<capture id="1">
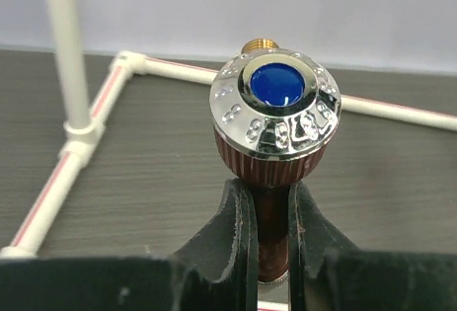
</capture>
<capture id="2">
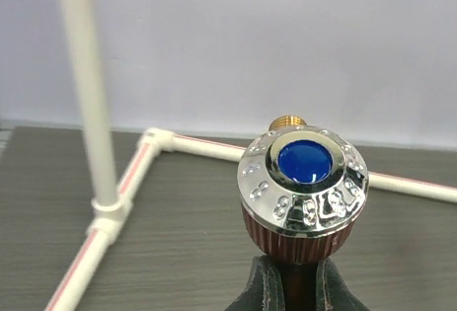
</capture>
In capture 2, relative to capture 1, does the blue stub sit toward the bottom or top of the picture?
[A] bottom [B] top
A
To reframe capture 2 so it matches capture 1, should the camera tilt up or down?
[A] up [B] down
B
